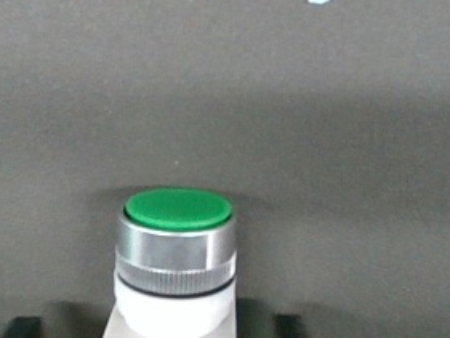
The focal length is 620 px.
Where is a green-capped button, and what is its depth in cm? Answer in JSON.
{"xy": [173, 210], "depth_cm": 13.9}
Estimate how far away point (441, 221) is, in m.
0.158
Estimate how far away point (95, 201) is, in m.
0.160
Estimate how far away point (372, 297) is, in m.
0.163
